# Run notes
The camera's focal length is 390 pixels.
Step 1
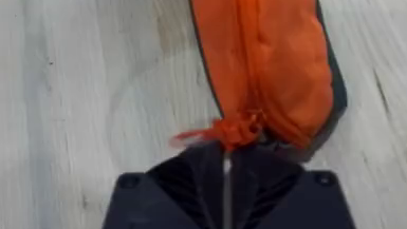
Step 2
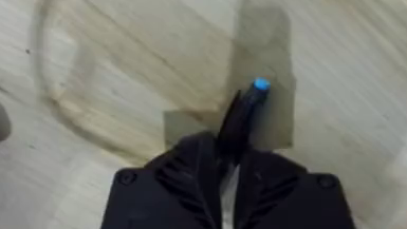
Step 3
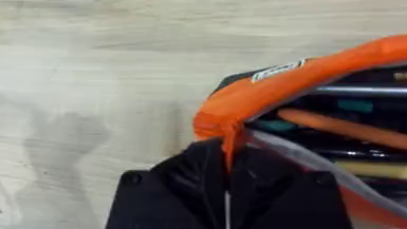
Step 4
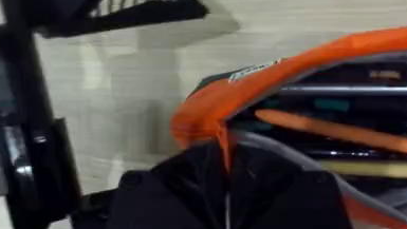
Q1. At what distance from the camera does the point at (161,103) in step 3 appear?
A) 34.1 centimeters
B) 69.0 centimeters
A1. A)

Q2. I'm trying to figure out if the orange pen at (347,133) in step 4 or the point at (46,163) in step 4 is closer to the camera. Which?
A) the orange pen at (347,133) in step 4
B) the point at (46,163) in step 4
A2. B)

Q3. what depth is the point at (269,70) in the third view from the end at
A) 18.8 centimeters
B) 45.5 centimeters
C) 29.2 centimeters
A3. A)

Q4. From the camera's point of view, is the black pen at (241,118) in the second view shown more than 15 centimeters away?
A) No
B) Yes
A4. B)

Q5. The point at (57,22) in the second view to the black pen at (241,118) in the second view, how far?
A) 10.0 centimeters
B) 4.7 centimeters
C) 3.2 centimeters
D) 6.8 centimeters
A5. A)

